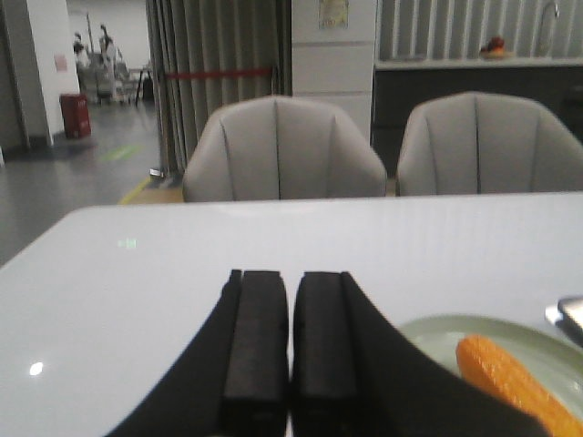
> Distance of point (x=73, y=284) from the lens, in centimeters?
57.3 centimeters
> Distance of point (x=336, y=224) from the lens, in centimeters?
75.2 centimeters
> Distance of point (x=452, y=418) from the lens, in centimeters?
6.1 centimeters
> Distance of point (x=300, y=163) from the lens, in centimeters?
113.3 centimeters
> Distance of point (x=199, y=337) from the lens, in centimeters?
8.4 centimeters
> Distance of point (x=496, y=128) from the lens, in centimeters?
115.9 centimeters
